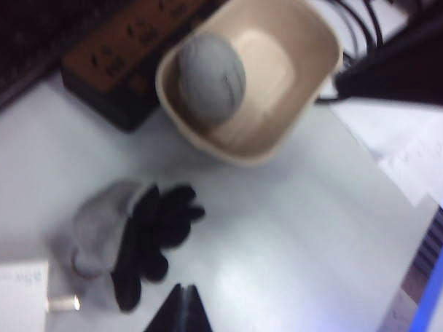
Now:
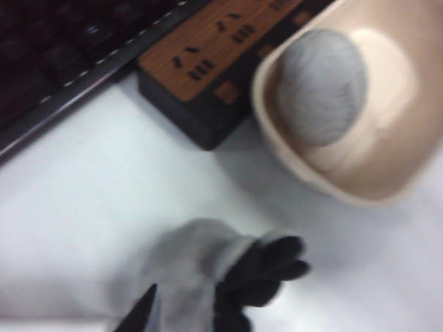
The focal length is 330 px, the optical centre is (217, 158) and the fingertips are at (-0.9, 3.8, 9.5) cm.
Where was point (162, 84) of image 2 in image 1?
[83, 79]
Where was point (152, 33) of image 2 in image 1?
[73, 37]
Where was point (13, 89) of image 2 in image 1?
out of view
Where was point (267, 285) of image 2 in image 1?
[175, 226]
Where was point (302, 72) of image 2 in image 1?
[190, 67]
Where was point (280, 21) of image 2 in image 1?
[179, 26]
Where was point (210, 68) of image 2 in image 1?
[122, 66]
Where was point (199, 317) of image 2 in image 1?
[114, 240]
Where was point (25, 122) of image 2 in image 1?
out of view
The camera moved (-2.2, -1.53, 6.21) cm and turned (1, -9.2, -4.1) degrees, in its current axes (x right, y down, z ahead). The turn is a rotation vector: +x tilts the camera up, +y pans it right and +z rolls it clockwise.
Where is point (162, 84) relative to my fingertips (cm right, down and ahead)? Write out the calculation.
Same point in image 1: (83, 79)
Lens distortion: small
With the camera's turn undone = (83, 79) rotated by (-1, 9.2, 4.1) degrees = (147, 82)
Parallax in x = 147 - 162 = -15 px
Pixels from centre = 147 - 217 = -70 px
Depth = (focal length × move right - pixels from centre × move ahead) / parallax = (330 × (-2.2) - (-70) × 6.21) / (-15) = (-726 - (-434.7)) / (-15) = -291.3 / (-15) = 19.4 cm
Right of the camera = (x - centre x) × depth / focal length = (162 - 217) × 19.4 / 330 = -3.2 cm
Down from the camera = (y - centre y) × depth / focal length = (84 - 158) × 19.4 / 330 = -4.4 cm
From the fingertips = (right, down, depth) - fingertips = (-3.2, -4.4, 19.4) - (-0.9, 3.8, 9.5) = (-2.3, -8.2, 9.9) cm
Between the fingers? no
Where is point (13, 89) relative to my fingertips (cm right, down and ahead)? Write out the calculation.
Same point in image 1: out of view, so can't triangulate
Estimated depth ≈ 17.3 cm
Right of the camera = (x - centre x) × depth / focal length = (13 - 217) × 17.3 / 330 = -10.7 cm
Down from the camera = (y - centre y) × depth / focal length = (89 - 158) × 17.3 / 330 = -3.6 cm
From the fingertips = (right, down, depth) - fingertips = (-10.7, -3.6, 17.3) - (-0.9, 3.8, 9.5) = (-9.8, -7.4, 7.8) cm
Between the fingers? no
